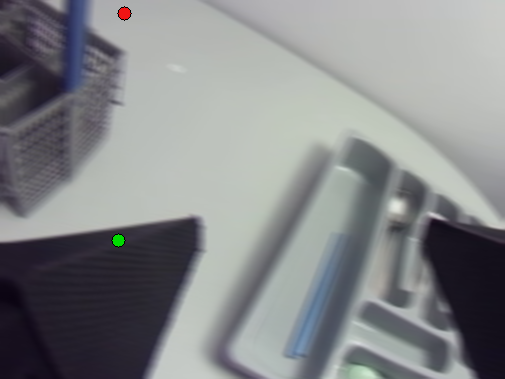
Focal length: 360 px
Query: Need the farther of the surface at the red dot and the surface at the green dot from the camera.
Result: The surface at the red dot.
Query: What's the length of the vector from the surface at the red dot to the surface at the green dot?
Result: Approximately 625 millimetres.
